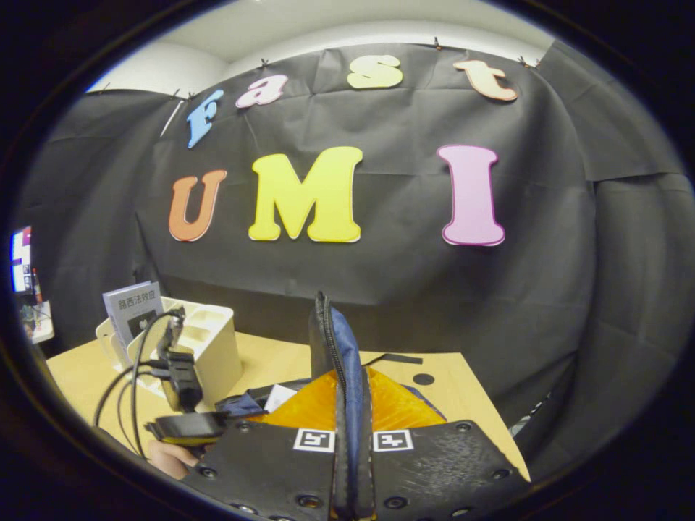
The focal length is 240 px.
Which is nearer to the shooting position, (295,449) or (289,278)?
(295,449)

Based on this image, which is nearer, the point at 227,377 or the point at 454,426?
the point at 454,426

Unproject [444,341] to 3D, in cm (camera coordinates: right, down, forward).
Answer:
(28.3, 26.0, 60.8)

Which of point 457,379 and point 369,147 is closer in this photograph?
point 457,379

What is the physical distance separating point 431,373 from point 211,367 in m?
0.53

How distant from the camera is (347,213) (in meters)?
0.62

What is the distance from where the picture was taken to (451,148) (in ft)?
1.70

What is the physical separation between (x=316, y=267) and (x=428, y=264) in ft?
0.97

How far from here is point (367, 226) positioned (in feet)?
1.99

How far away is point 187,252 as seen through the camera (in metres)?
0.77

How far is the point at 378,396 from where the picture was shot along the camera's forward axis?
0.328ft

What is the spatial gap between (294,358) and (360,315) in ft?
0.76

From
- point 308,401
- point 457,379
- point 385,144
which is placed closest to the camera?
point 308,401

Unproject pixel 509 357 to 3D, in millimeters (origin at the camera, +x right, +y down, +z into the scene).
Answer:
(474, 304, 517)

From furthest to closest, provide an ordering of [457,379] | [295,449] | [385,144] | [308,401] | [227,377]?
1. [385,144]
2. [457,379]
3. [227,377]
4. [308,401]
5. [295,449]

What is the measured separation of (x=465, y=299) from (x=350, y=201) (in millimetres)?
424

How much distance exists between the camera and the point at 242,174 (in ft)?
2.33

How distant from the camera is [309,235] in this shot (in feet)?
2.14

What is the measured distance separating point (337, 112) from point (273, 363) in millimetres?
880

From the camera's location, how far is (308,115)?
25.81 inches

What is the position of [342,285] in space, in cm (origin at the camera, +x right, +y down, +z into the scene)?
(-1.2, 7.4, 62.7)

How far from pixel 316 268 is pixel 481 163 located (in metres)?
0.55

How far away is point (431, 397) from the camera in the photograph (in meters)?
0.43
